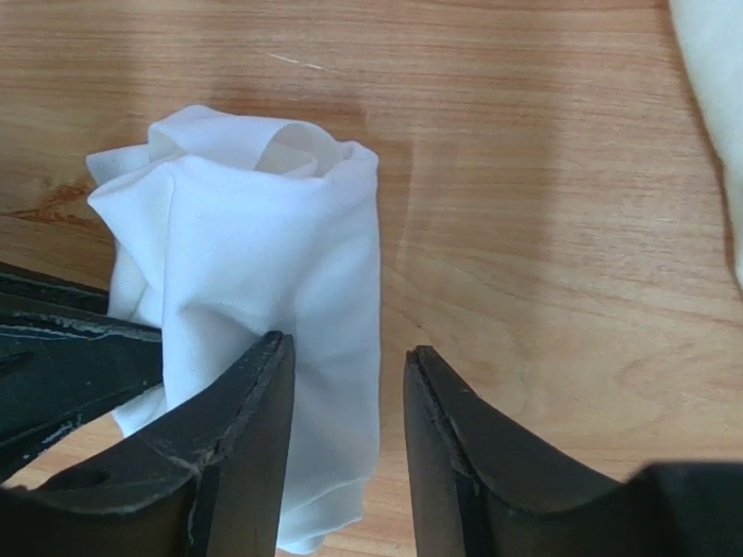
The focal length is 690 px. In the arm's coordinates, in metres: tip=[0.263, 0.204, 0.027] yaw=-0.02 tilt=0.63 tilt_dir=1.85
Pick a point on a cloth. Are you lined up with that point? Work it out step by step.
Cloth: pixel (233, 204)
Where the gripper would land if lowered straight down: (345, 353)
Offset right in the image: about -0.021 m
Offset up in the image: about 0.035 m
Image right, in the arm's axes = (cos(yaw), sin(yaw)) = (cos(-0.02), sin(-0.02)) = (1.000, -0.020)
Image up, in the arm's axes = (-sin(yaw), cos(yaw)) = (0.020, 1.000)
Move = offset right * image right + offset up * image up = -0.021 * (1.000, -0.020) + 0.035 * (0.020, 1.000) = (-0.020, 0.035) m
Target = tip + move = (0.263, 0.204) + (-0.020, 0.035) = (0.243, 0.239) m
Distance to move = sqrt((-0.020)^2 + 0.035^2) = 0.040 m
Lined up (within 0.02 m)? 0.040 >= 0.02, so no
